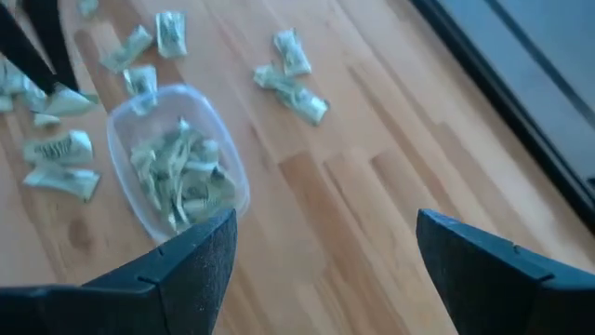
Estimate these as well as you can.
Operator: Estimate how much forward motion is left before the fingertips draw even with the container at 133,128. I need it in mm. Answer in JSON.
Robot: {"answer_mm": 215}
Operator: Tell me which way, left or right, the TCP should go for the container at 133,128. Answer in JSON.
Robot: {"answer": "left"}
